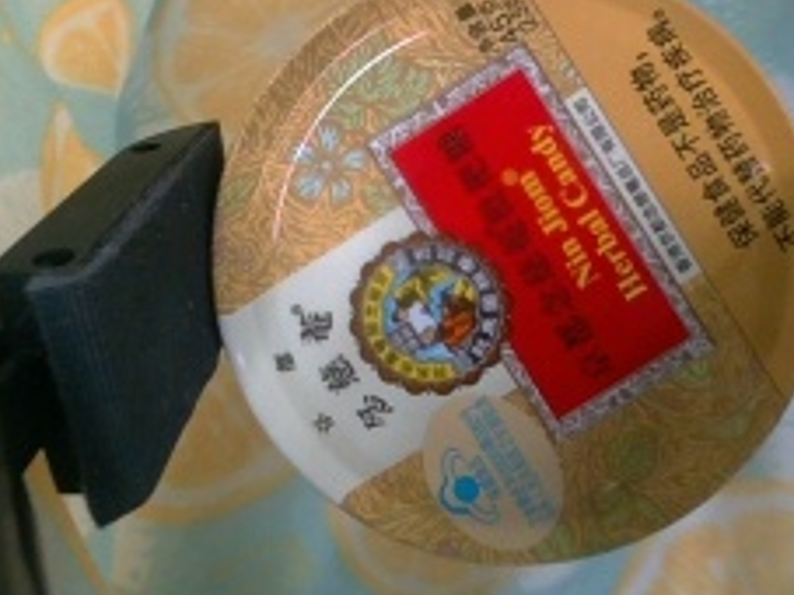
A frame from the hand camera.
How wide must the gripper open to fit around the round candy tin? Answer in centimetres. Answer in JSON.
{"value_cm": 6.4}
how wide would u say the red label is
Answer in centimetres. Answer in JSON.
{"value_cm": 1.3}
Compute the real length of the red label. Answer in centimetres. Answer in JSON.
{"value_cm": 3.3}
